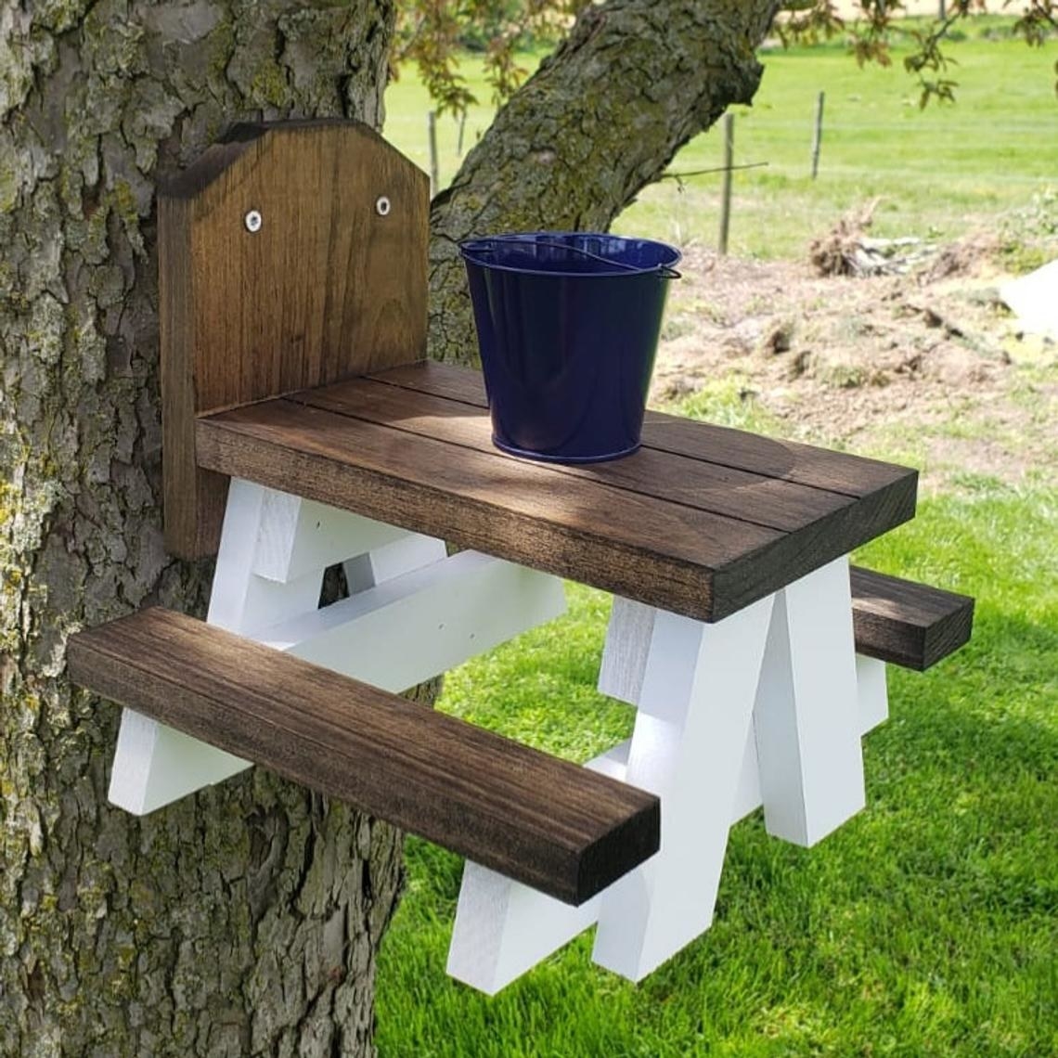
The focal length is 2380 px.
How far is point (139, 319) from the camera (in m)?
0.86
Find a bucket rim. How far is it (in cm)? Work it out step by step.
Pixel: (534, 239)
Opposite edges: (459, 248), (679, 261)
Span in the image = sqrt((679 - 459)^2 + (261 - 248)^2) = 220 px
Real span ≈ 7.4 cm
Depth = focal length * real span / span in the image = 2380 * 7.4 / 220 = 80.1 cm
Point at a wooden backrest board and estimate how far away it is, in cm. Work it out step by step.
Pixel: (279, 286)
Opposite edges: (165, 536), (365, 127)
Span in the image = sqrt((365 - 165)^2 + (536 - 127)^2) = 455 px
Real span ≈ 16.4 cm
Depth = focal length * real span / span in the image = 2380 * 16.4 / 455 = 85.8 cm
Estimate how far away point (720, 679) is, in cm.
74.6
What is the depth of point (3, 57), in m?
0.84
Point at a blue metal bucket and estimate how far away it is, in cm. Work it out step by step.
Pixel: (567, 338)
Opposite edges: (567, 232), (567, 460)
Span in the image = 460 - 232 = 228 px
Real span ≈ 7.6 cm
Depth = focal length * real span / span in the image = 2380 * 7.6 / 228 = 79.3 cm
